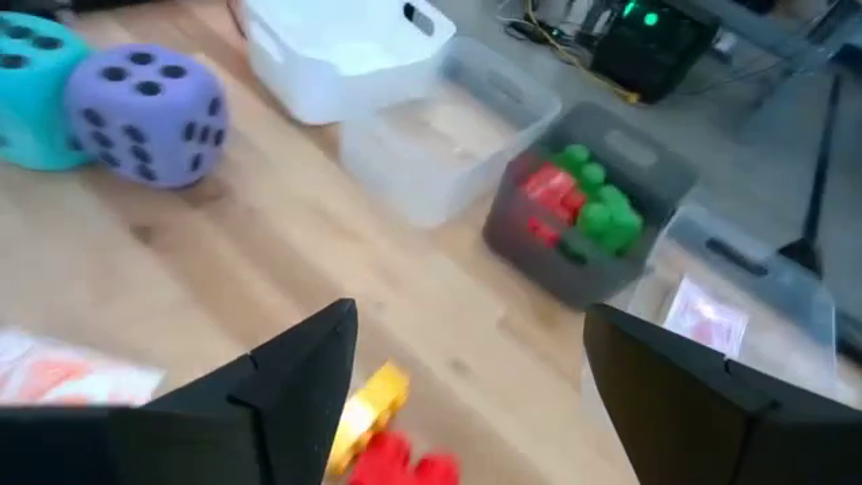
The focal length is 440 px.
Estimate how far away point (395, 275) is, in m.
0.358
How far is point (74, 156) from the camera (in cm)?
32.8
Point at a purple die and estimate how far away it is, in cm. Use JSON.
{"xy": [144, 96], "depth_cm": 29.6}
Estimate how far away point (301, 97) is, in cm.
41.5
